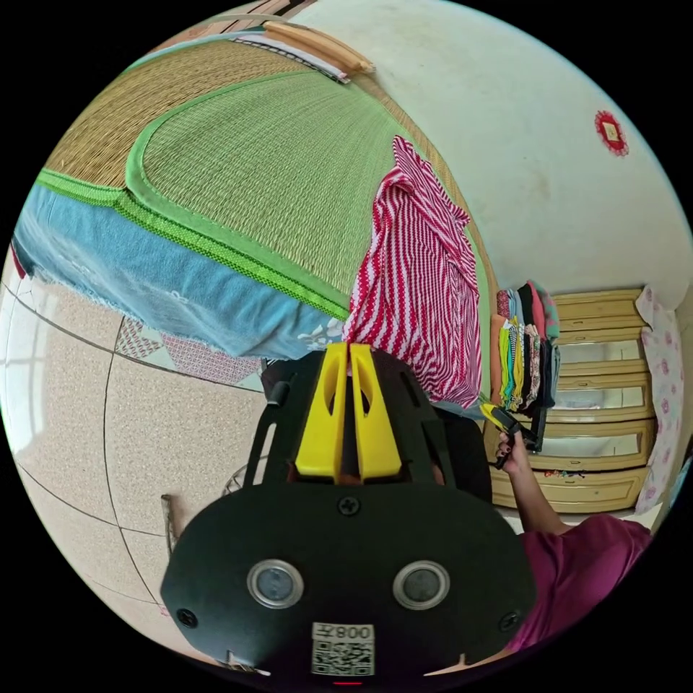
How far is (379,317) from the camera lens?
0.894 feet

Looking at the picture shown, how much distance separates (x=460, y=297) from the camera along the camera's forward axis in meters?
0.582

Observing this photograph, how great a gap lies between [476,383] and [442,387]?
32.9 cm

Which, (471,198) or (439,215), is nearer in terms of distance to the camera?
(439,215)

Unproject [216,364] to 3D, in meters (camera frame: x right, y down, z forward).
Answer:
(-0.544, 0.044, 0.715)

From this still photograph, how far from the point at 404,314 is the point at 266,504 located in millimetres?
300

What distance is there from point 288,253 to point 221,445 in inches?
33.83

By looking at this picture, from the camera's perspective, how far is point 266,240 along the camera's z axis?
0.164 metres

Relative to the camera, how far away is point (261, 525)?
4.1 centimetres

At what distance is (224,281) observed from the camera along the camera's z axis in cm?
16.0

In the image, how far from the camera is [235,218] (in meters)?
0.140

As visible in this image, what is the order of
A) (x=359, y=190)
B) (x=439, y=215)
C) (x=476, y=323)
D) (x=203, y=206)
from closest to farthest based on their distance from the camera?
(x=203, y=206) < (x=359, y=190) < (x=439, y=215) < (x=476, y=323)

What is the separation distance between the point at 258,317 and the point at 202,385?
68.4 centimetres

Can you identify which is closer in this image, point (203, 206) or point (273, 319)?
point (203, 206)

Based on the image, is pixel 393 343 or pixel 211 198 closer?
pixel 211 198

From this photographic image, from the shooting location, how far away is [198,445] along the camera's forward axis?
629mm

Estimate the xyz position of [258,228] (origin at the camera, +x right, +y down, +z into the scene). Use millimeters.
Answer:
(-86, -118, 157)

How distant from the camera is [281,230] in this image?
17.6 cm

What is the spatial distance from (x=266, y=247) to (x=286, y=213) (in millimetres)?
54

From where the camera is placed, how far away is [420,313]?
1.201 ft

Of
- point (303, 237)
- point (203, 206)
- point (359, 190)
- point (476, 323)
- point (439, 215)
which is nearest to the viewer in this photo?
point (203, 206)

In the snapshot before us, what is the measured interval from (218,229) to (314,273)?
0.106m

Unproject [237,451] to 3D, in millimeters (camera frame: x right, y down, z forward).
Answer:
(-498, 427, 747)
